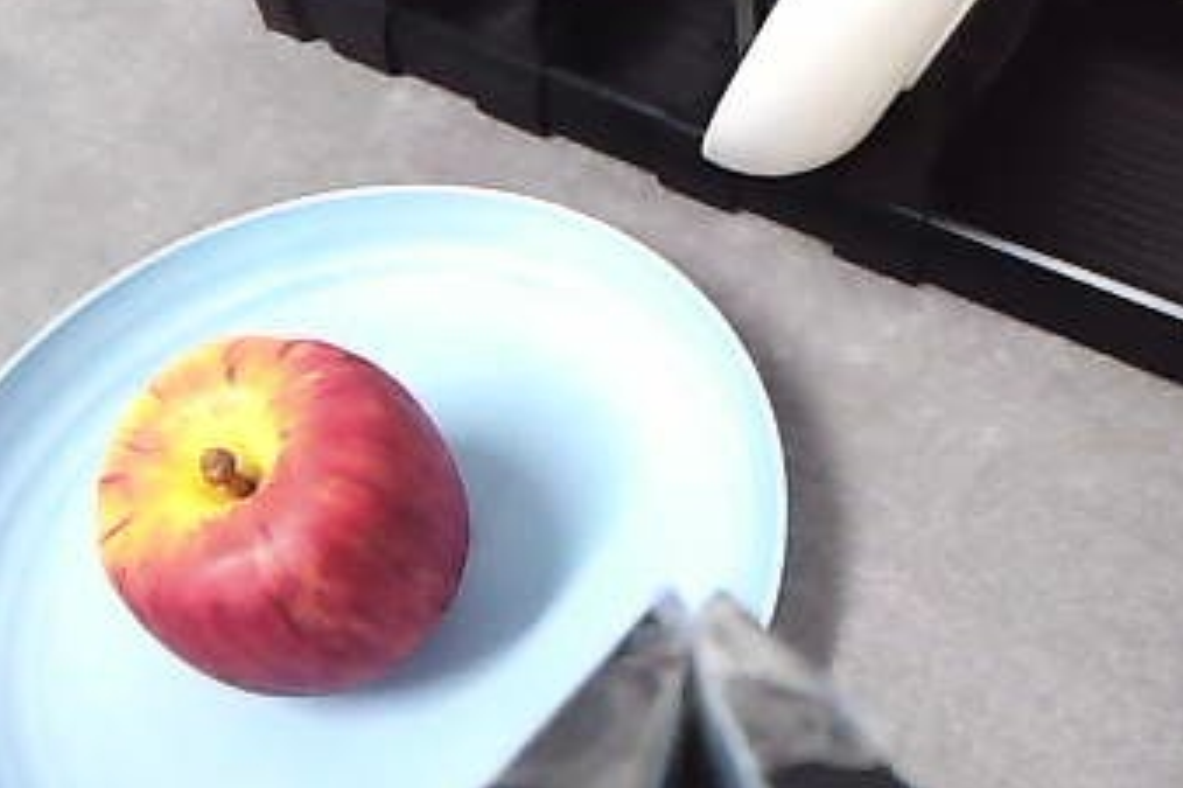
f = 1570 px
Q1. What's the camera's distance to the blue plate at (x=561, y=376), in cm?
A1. 38.3 cm

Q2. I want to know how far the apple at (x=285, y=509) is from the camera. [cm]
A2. 29.4 cm

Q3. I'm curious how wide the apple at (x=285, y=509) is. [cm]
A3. 7.5 cm

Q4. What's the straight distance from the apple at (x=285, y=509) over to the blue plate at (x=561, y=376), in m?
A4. 0.102 m

